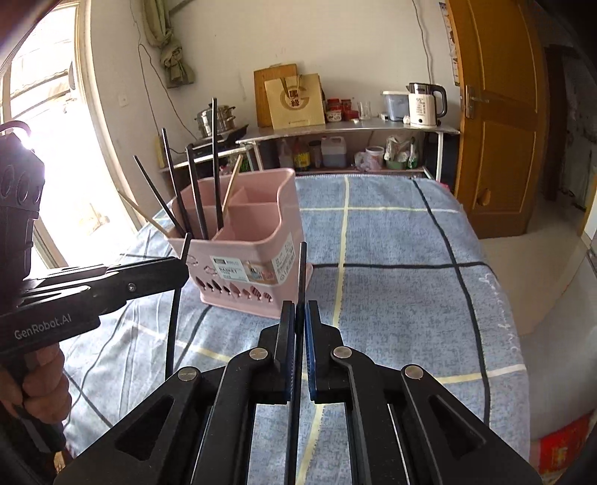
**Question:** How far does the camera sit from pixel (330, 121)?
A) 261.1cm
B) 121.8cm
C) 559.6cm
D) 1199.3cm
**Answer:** B)

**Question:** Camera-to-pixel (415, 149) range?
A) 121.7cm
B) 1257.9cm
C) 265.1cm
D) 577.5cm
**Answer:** A)

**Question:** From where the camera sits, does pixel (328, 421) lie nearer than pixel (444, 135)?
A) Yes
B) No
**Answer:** A)

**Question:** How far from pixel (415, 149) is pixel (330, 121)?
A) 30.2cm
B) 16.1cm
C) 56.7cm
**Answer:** C)

